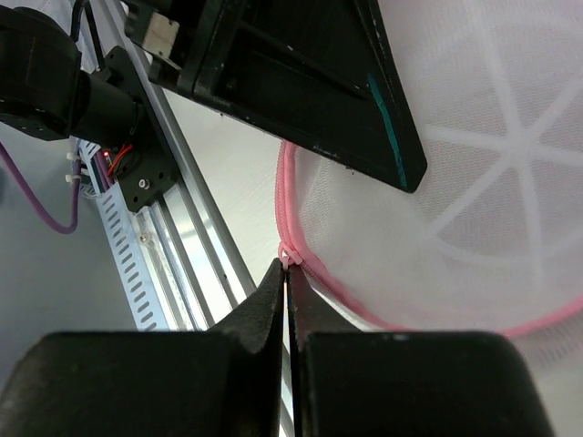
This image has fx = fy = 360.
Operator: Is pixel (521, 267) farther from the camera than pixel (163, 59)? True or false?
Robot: True.
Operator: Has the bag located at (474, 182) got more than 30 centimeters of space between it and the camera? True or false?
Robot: False.
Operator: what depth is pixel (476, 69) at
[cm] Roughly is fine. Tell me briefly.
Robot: The camera sees pixel (476, 69) at a depth of 21 centimeters.
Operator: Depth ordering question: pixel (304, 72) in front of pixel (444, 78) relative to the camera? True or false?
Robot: True.
